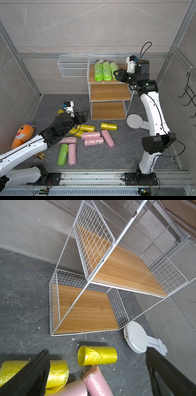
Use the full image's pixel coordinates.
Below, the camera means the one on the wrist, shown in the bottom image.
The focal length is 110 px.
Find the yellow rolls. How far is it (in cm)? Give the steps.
Position in the image: (97, 355)
Endpoints: (77, 356), (117, 356)
Apparent size = 117 - 77 = 40 px
Real size ≈ 13.2 cm
Depth = focal length · real size / apparent size = 110 · 13.2 / 40 = 36.3 cm
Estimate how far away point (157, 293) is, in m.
0.321
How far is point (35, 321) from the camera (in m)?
0.335
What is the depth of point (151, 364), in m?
0.083
